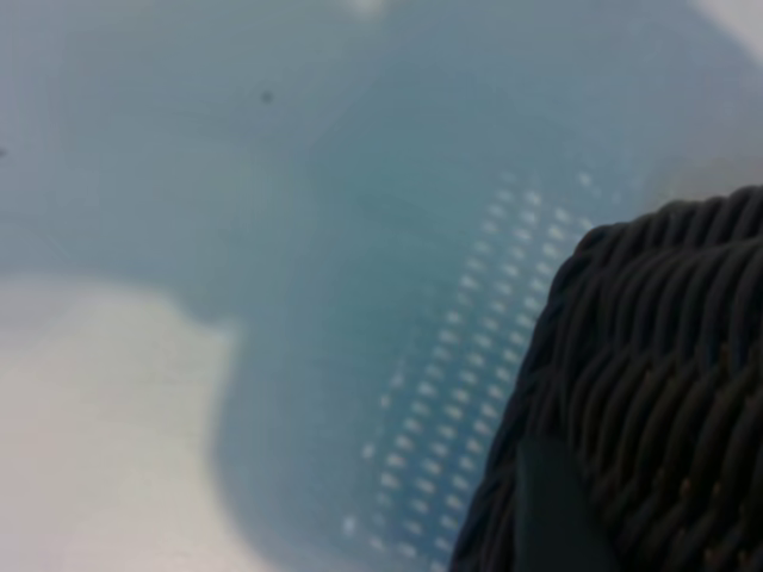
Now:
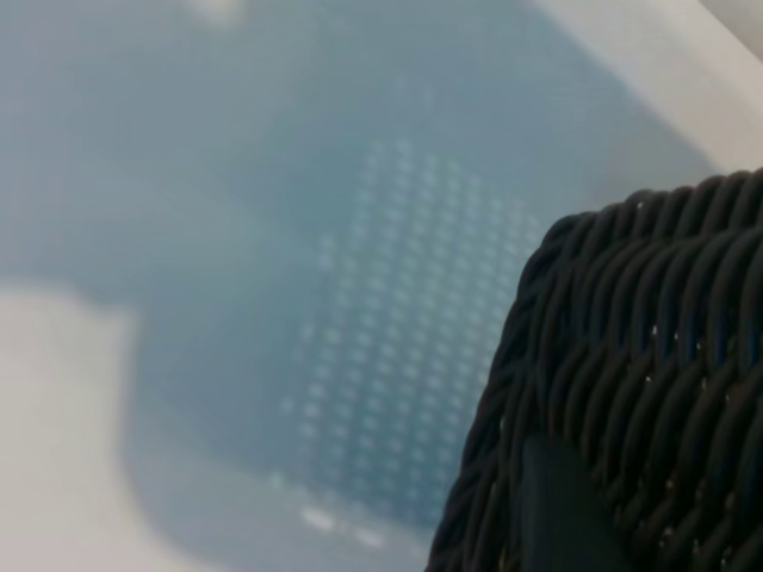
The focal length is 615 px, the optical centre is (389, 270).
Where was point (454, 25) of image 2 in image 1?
out of view
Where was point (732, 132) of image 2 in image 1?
out of view
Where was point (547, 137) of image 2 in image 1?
out of view
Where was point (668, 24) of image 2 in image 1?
out of view
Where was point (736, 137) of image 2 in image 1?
out of view
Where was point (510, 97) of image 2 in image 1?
out of view
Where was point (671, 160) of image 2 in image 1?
out of view
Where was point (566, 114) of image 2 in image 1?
out of view
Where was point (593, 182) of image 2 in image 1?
out of view
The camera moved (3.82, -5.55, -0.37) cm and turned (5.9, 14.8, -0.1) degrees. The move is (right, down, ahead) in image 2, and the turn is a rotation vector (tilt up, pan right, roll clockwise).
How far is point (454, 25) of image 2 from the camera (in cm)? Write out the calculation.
Match in image 1: out of view, so can't triangulate
Estimated depth: about 27.7 cm
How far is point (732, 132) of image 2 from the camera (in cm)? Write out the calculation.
Match in image 1: out of view, so can't triangulate
Estimated depth: about 37.9 cm
